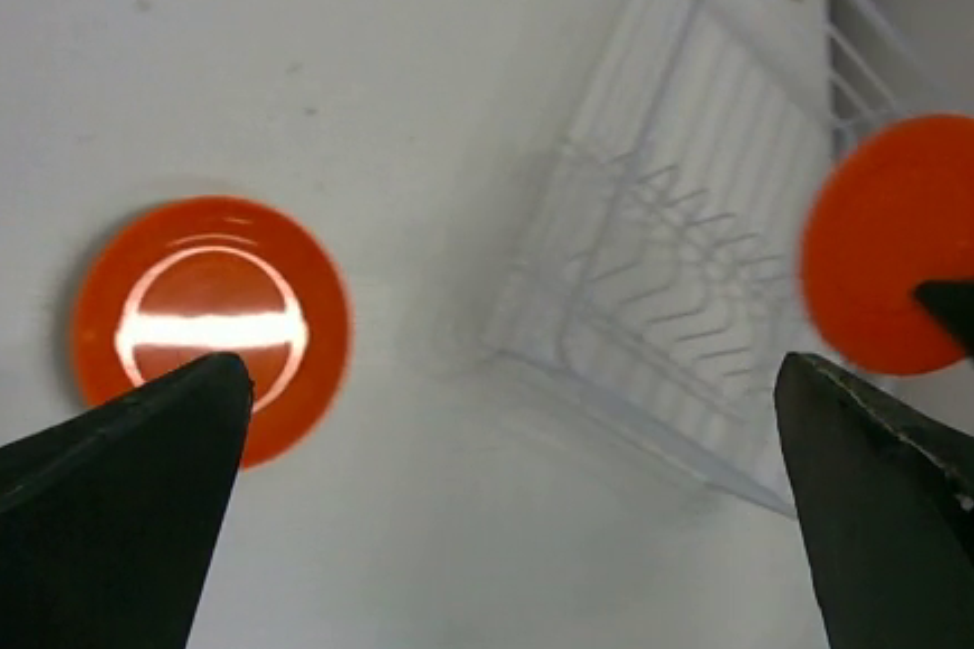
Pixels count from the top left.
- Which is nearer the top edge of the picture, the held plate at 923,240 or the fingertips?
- the held plate at 923,240
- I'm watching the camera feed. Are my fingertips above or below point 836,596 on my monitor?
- above
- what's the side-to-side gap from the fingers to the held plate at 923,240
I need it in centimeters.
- right 20.8 cm
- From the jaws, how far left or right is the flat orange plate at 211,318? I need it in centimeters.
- left 17.7 cm
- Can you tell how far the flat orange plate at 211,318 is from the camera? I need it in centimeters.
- roughly 48.5 cm
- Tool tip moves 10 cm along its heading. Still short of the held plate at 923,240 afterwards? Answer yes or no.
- yes
